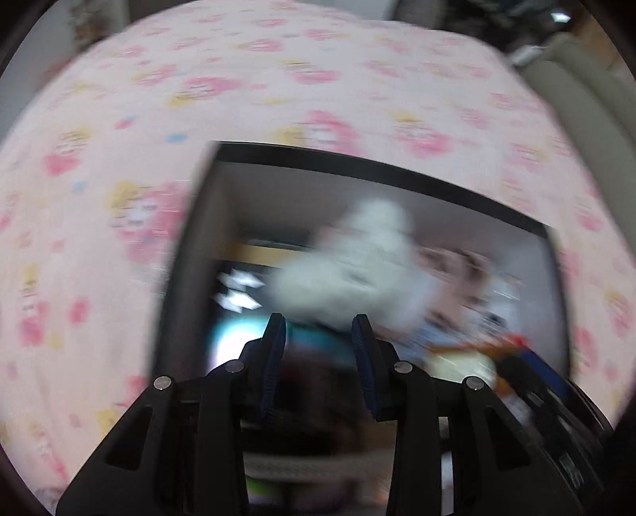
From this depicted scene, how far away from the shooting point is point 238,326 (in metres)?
0.143

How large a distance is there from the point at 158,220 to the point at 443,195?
9.07 inches

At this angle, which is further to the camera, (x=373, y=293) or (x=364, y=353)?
(x=373, y=293)

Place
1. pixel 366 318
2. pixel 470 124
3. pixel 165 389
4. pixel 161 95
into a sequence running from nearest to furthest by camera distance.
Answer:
pixel 165 389 < pixel 366 318 < pixel 161 95 < pixel 470 124

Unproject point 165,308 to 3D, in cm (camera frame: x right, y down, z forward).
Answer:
(-6.8, 2.2, 9.4)

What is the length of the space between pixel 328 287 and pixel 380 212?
60 mm

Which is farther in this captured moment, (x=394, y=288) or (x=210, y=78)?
(x=210, y=78)

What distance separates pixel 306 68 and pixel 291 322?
1.250 ft

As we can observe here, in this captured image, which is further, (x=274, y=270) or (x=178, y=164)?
(x=178, y=164)

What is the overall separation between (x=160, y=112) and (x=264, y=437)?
1.198 ft

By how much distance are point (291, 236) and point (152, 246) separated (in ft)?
0.405

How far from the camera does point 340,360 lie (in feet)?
0.469

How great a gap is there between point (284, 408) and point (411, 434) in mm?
100

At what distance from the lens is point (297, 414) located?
0.413 feet

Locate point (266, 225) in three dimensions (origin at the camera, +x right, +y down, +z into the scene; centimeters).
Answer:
(-3.9, -2.6, 18.5)

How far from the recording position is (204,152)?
217 millimetres

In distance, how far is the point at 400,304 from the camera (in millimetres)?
148

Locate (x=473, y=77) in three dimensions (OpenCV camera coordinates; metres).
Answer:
(0.439, -0.512, 0.431)

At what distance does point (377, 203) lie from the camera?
0.504 feet

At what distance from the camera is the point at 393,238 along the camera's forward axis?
6.07 inches

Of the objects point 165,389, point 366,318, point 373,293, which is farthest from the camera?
point 373,293

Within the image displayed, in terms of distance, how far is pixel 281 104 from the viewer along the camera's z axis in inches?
10.16

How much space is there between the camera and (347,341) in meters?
0.149
